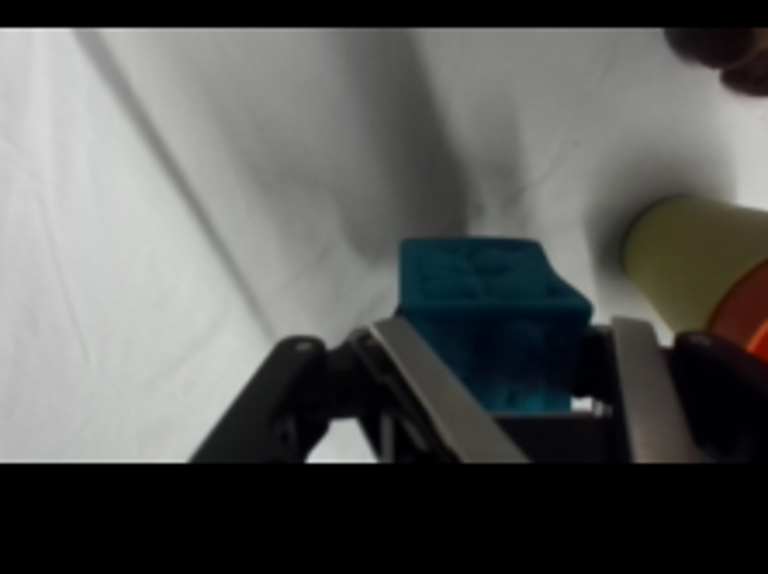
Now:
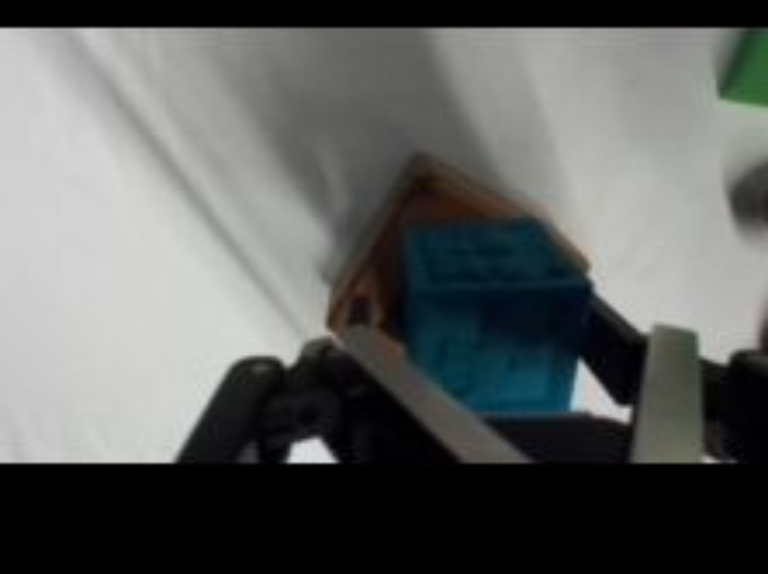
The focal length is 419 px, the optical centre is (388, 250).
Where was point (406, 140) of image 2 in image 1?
out of view
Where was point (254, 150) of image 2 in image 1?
out of view
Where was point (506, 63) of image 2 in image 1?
out of view
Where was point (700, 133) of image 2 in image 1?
out of view
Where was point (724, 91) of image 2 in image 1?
out of view
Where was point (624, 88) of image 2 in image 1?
out of view
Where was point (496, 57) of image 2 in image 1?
out of view
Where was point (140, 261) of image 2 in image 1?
out of view
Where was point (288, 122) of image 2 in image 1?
out of view
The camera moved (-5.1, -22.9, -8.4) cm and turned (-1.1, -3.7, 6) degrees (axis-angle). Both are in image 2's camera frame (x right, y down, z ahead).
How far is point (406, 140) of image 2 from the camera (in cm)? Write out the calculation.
Match in image 1: out of view, so can't triangulate
Depth by eye ≈ 19.2 cm
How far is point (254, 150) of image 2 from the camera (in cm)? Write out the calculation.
Match in image 1: out of view, so can't triangulate
Depth by eye ≈ 19.3 cm
